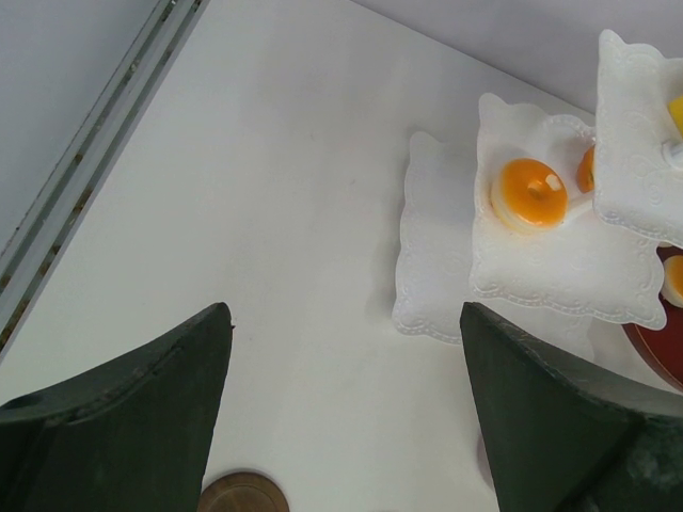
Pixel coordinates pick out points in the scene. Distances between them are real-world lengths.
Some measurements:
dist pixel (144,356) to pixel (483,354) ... 3.3 inches.
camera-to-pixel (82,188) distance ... 19.2 inches.
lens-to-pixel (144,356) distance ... 3.9 inches.
